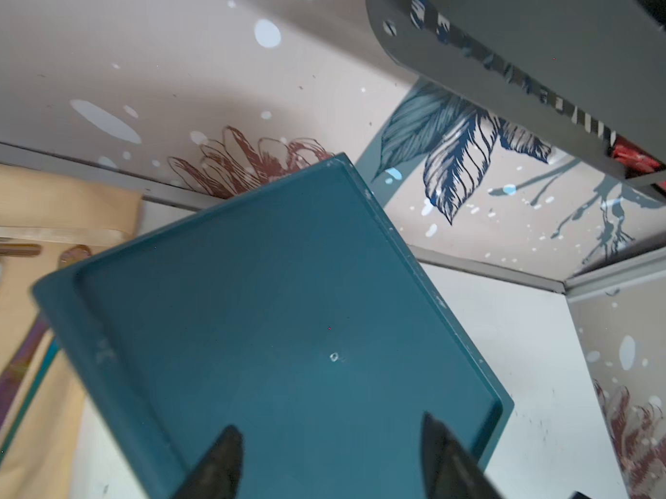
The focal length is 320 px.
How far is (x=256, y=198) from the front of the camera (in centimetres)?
18.7

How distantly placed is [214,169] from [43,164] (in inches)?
7.00

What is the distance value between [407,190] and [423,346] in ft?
1.058

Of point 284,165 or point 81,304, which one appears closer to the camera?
point 81,304

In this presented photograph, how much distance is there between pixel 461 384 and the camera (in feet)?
0.679

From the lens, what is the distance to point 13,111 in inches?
12.98

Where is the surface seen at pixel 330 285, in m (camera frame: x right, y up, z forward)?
(-0.001, -0.020, 0.189)

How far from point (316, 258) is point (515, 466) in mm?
509

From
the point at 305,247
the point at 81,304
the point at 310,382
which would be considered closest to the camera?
the point at 81,304

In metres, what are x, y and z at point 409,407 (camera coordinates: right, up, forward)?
(0.043, -0.084, 0.183)

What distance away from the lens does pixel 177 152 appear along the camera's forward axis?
38.9 centimetres

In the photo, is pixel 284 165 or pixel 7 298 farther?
pixel 284 165

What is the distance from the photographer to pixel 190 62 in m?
0.304

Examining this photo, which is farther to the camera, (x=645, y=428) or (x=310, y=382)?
(x=645, y=428)

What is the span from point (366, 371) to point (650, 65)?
0.172 m

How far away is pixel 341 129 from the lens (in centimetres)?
38.6

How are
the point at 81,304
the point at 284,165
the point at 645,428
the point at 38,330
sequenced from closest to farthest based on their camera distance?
the point at 81,304, the point at 38,330, the point at 284,165, the point at 645,428

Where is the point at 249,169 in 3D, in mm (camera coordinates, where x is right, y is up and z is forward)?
(-108, 97, 421)

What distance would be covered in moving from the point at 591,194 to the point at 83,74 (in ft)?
2.297

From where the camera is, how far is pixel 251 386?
0.149 m

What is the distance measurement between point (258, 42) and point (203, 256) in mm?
224

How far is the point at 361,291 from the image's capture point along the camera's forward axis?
19.8cm

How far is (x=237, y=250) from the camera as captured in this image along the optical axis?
170mm
